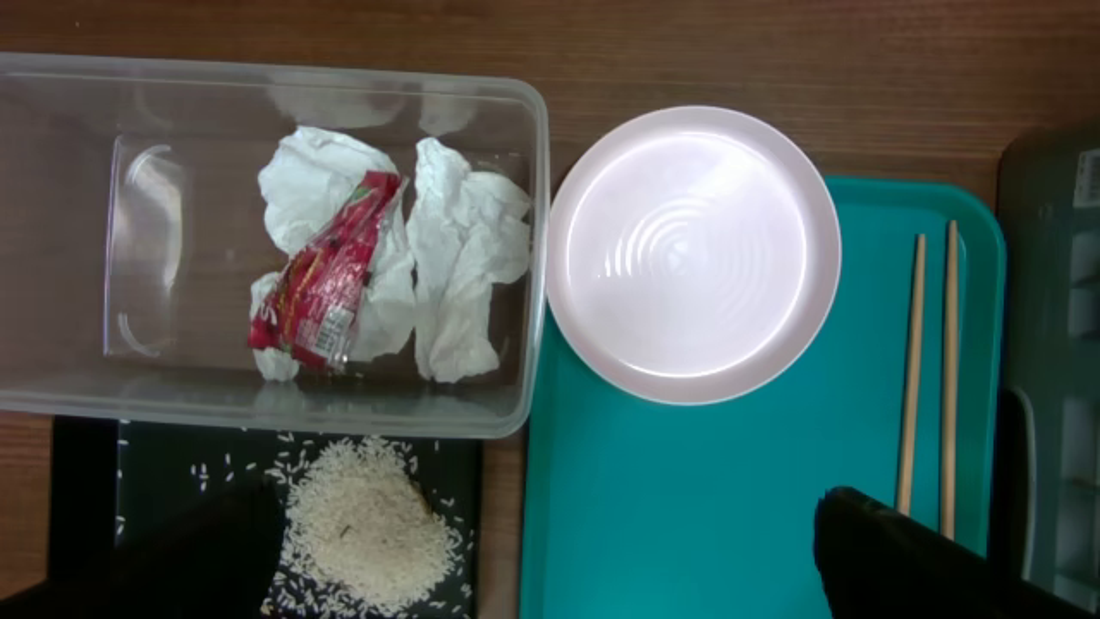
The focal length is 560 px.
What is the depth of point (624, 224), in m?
0.368
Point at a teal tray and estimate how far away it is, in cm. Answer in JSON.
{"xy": [674, 490], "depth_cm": 38.0}
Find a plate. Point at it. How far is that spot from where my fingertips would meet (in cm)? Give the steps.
Where the fingertips would meet: pixel (546, 508), depth: about 9.5 cm
Plate: pixel (693, 250), depth: about 37.2 cm
Ahead = object depth - fingertip depth = 37.2 - 9.5 = 27.7 cm
Right of the fingertips: about 9.5 cm
Down from the fingertips: about -7.4 cm
Straight-line distance = sqrt(ahead^2 + right^2 + down^2) = sqrt(27.7^2 + 9.5^2 + (-7.4)^2) = 30.2 cm
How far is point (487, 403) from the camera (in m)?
0.338
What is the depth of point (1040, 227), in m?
0.344
